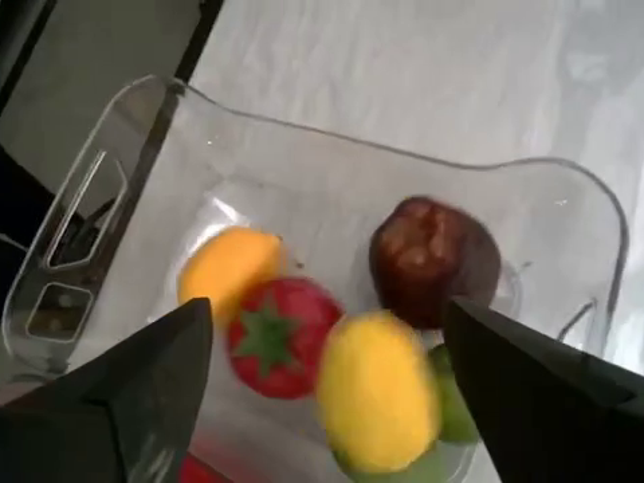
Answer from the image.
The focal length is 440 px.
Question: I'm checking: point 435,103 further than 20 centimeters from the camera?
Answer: Yes

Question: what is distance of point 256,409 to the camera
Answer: Roughly 28.9 centimeters

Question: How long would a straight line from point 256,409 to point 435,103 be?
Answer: Roughly 25.4 centimeters

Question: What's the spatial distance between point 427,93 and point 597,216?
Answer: Roughly 14.4 centimeters

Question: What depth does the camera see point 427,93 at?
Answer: Roughly 33.7 centimeters

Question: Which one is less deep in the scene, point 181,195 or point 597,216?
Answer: Point 597,216

